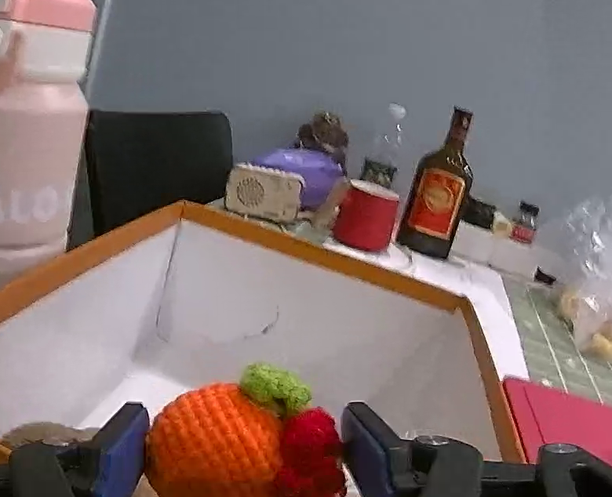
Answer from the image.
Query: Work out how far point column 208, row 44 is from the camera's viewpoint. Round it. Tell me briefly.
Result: Point column 208, row 44 appears at a camera distance of 113 cm.
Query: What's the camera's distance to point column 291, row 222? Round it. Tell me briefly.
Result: Point column 291, row 222 lies at roughly 89 cm from the camera.
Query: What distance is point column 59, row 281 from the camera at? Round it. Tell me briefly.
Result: The z-distance from the camera to point column 59, row 281 is 25 cm.
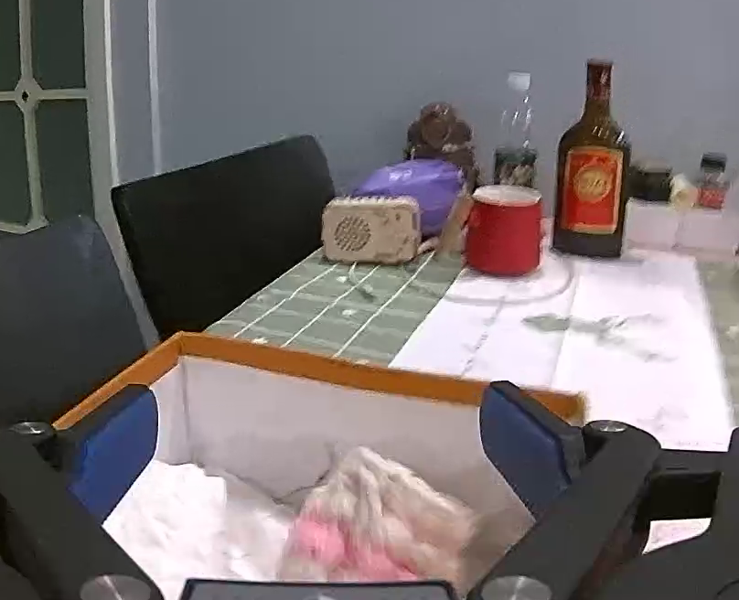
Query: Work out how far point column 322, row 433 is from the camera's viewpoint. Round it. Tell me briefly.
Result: Point column 322, row 433 appears at a camera distance of 34 cm.
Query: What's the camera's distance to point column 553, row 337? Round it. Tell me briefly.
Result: Point column 553, row 337 lies at roughly 62 cm from the camera.
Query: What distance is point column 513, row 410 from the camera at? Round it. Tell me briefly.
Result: The z-distance from the camera to point column 513, row 410 is 13 cm.
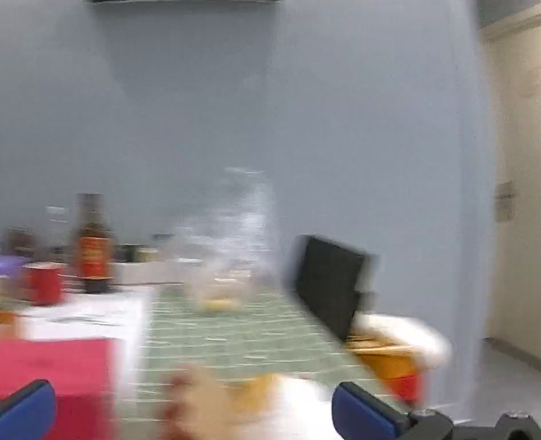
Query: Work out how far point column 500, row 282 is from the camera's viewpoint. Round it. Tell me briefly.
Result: Point column 500, row 282 appears at a camera distance of 257 cm.
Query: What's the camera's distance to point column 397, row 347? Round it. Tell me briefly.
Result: Point column 397, row 347 lies at roughly 99 cm from the camera.
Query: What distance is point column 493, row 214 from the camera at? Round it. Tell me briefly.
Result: The z-distance from the camera to point column 493, row 214 is 145 cm.
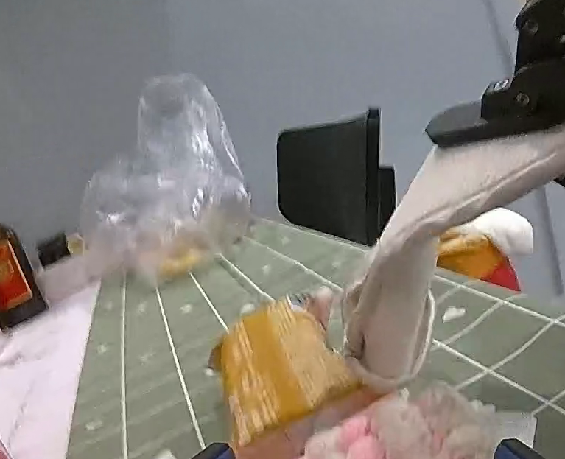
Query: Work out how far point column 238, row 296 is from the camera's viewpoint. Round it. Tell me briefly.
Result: Point column 238, row 296 appears at a camera distance of 52 cm.
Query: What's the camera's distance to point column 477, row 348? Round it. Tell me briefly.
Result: Point column 477, row 348 lies at roughly 27 cm from the camera.
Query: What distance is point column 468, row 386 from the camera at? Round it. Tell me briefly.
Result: The z-distance from the camera to point column 468, row 386 is 24 cm.
